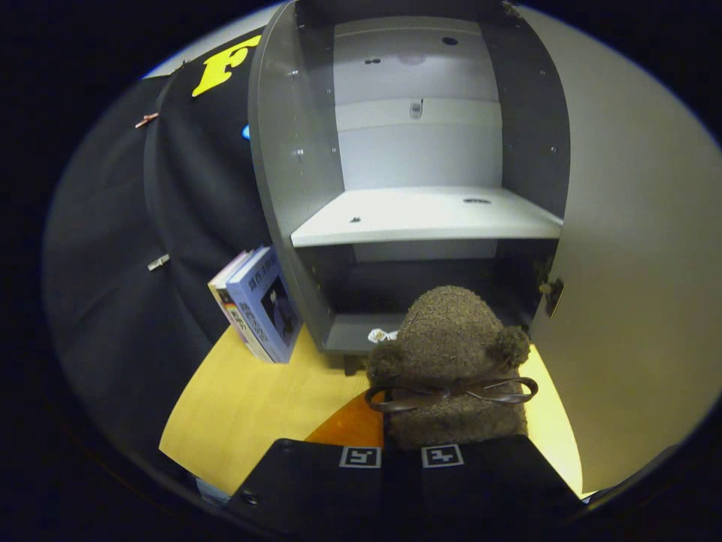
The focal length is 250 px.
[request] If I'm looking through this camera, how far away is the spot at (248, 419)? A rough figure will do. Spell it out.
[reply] three hundred sixty-five millimetres
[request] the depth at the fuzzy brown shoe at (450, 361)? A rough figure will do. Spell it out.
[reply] one hundred thirteen millimetres
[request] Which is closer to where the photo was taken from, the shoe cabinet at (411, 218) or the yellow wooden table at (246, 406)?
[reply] the shoe cabinet
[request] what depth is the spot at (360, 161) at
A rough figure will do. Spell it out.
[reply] four hundred seventy-seven millimetres
